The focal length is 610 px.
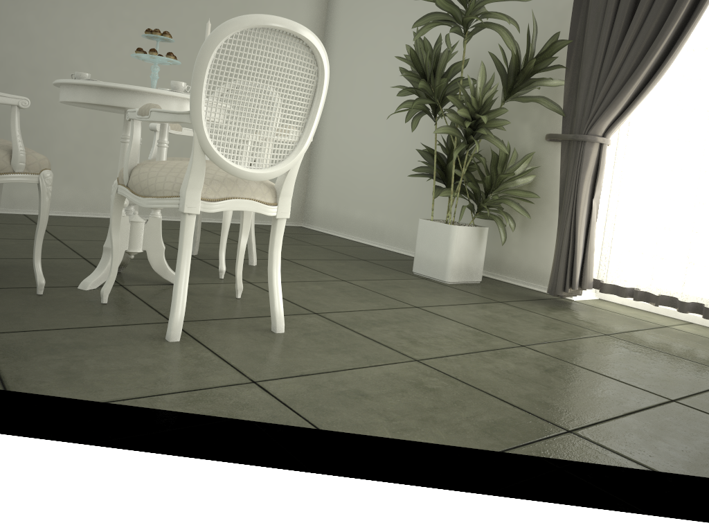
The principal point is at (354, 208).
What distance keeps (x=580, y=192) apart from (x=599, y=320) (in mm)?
674

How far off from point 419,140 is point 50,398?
3537mm

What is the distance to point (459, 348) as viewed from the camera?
7.49 feet

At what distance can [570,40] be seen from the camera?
132 inches

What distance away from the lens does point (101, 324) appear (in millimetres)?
2046

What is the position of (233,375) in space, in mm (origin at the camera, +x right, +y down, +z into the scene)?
(-341, 470, 1723)

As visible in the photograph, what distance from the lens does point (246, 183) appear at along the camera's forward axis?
82.3 inches

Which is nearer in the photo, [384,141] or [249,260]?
[249,260]

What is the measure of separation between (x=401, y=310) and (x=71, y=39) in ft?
11.1

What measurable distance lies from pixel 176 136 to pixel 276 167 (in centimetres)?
334

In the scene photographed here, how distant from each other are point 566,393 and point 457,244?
70.7 inches

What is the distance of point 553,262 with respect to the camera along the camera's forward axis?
11.7 feet

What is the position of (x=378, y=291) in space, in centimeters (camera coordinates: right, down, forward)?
(12, 43, 317)

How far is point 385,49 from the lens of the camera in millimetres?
5155

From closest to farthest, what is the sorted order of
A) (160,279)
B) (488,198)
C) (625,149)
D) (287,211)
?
(287,211), (160,279), (625,149), (488,198)

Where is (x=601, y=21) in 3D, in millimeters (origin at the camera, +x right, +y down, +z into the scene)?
(1345, -1015, 3330)

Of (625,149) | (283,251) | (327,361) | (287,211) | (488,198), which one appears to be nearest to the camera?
(327,361)

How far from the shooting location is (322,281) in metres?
3.27

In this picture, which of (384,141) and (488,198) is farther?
(384,141)

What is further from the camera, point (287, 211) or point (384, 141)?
point (384, 141)

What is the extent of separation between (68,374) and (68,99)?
124 centimetres

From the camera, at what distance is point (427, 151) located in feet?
13.8

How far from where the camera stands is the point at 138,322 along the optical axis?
212 cm
